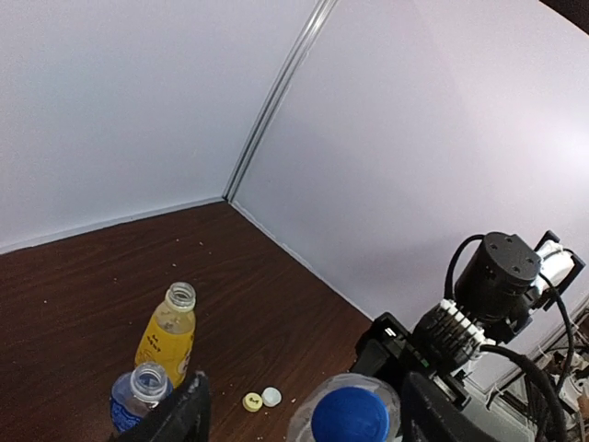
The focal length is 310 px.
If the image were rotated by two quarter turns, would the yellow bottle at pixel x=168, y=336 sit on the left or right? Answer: Right
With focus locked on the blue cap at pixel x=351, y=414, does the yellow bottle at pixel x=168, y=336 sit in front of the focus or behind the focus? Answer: Behind the focus
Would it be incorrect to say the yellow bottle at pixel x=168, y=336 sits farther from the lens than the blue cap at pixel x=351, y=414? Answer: No
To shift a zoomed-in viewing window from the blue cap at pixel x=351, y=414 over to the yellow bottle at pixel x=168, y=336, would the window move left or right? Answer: Left
